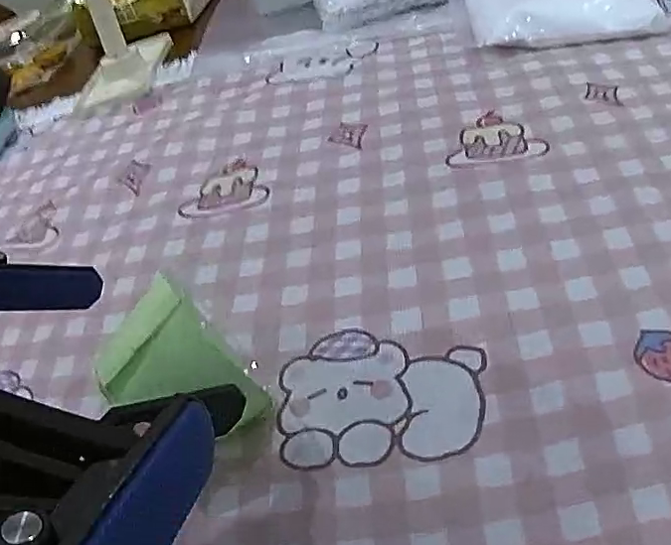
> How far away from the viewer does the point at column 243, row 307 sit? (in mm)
279 millimeters
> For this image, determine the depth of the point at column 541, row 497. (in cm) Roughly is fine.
18 centimeters
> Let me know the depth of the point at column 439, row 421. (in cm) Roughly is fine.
21 centimeters
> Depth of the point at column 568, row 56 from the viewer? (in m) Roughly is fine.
0.37 meters
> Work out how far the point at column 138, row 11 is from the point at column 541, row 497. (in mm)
574 millimeters
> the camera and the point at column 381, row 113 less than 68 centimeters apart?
Yes
